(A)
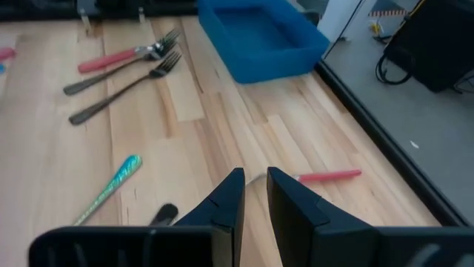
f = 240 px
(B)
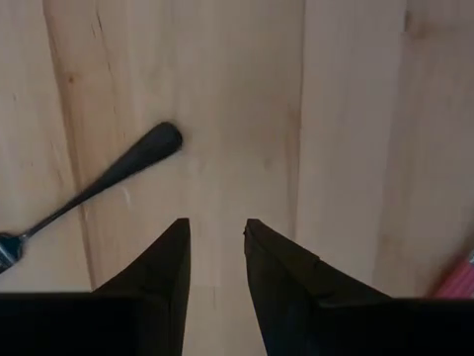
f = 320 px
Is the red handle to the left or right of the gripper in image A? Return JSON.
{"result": "left"}
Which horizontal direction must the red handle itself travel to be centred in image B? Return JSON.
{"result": "left"}
